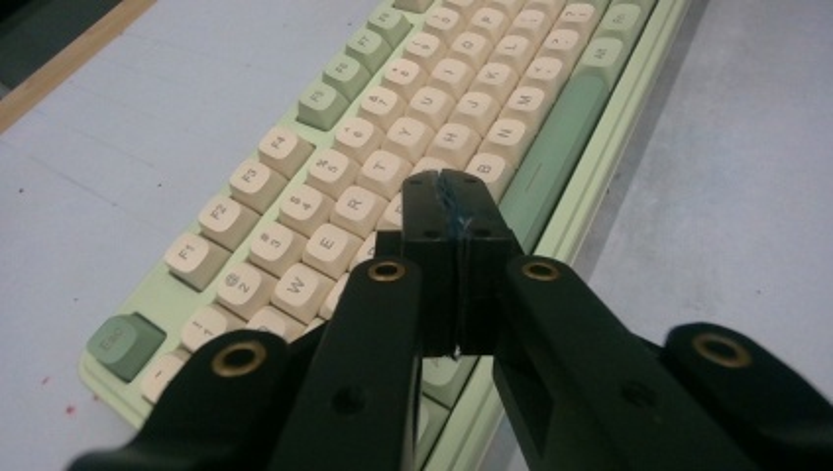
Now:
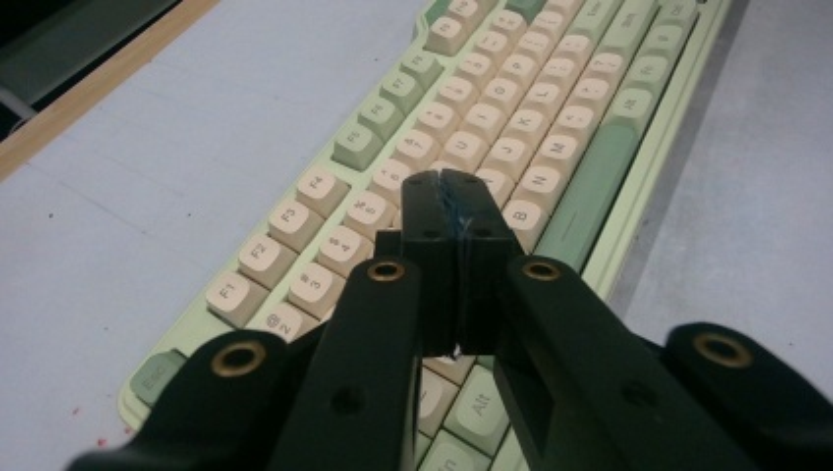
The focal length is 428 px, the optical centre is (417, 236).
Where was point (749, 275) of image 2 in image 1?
[720, 225]
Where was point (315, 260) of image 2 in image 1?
[277, 219]
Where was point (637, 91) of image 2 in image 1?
[608, 40]
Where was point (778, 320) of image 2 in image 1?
[748, 269]
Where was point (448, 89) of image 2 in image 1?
[416, 45]
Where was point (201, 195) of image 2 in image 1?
[171, 165]
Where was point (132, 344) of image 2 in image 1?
[102, 314]
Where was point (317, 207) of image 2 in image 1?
[279, 167]
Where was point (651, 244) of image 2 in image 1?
[622, 197]
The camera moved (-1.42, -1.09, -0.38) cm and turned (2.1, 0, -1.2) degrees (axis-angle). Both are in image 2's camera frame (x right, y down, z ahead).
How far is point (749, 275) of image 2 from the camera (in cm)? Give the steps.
Same point in image 1: (720, 225)
Lens distortion: small
Without the rotation = (720, 225) rotated by (-2.1, 0, 1.2) degrees = (720, 247)
Disparity in x = 720 - 749 = -29 px
Pixels from centre = 720 - 417 = 303 px
Depth = (focal length × move right - pixels from centre × move ahead) / disparity = (428 × (-1.42) - 303 × (-0.38)) / (-29) = (-607.76 - (-115.14)) / (-29) = -492.62 / (-29) = 17.0 cm
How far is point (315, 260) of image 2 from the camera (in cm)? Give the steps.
Same point in image 1: (277, 219)
Lens distortion: small
Without the rotation = (277, 219) rotated by (-2.1, 0, 1.2) degrees = (277, 232)
Disparity in x = 277 - 315 = -38 px
Pixels from centre = 277 - 417 = -140 px
Depth = (focal length × move right - pixels from centre × move ahead) / disparity = (428 × (-1.42) - (-140) × (-0.38)) / (-38) = (-607.76 - 53.2) / (-38) = -660.96 / (-38) = 17.4 cm
